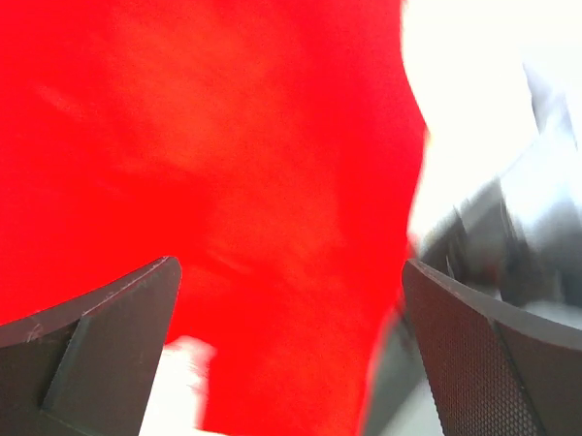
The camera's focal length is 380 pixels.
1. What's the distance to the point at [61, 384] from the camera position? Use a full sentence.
From where the picture was taken, the point at [61, 384] is about 3.0 inches away.
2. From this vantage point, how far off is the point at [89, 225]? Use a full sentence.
The z-distance from the camera to the point at [89, 225] is 9.8 inches.
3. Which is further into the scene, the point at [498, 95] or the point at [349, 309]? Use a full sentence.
Looking at the point at [498, 95] and the point at [349, 309], the one further back is the point at [498, 95].
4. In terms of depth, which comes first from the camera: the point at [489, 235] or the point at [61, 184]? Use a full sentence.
Of the two, the point at [489, 235] and the point at [61, 184], the one nearest the camera is the point at [61, 184].
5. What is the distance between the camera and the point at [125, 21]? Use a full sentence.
The scene depth at the point at [125, 21] is 10.0 inches.
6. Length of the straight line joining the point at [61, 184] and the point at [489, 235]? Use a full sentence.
As the crow flies, the point at [61, 184] to the point at [489, 235] is 16.4 inches.
